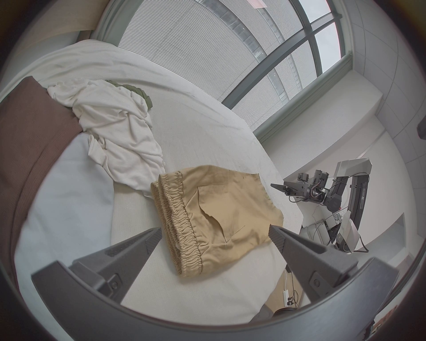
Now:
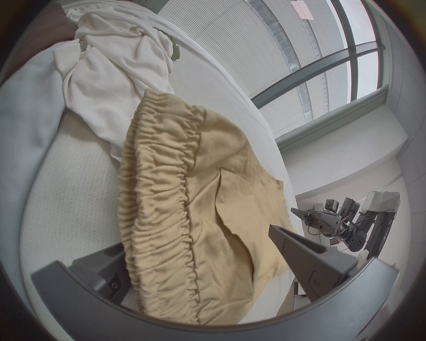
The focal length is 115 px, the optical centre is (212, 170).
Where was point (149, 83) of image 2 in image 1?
[148, 152]
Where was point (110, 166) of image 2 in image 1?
[146, 201]
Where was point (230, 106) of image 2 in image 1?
[201, 128]
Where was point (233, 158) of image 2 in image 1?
[203, 179]
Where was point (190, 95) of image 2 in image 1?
[169, 138]
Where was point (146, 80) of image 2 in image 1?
[145, 151]
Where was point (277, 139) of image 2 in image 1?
[256, 130]
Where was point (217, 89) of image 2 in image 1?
[187, 117]
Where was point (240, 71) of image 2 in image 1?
[206, 79]
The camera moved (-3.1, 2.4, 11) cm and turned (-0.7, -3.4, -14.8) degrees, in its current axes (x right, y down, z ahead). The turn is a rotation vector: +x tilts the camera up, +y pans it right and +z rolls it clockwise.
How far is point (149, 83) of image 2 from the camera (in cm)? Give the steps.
Same point in image 1: (148, 152)
Lens distortion: too large to triangulate
Depth ≈ 8.8 cm
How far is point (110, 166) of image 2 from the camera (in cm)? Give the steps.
Same point in image 1: (146, 201)
Lens distortion: too large to triangulate
Depth ≈ 6.9 cm
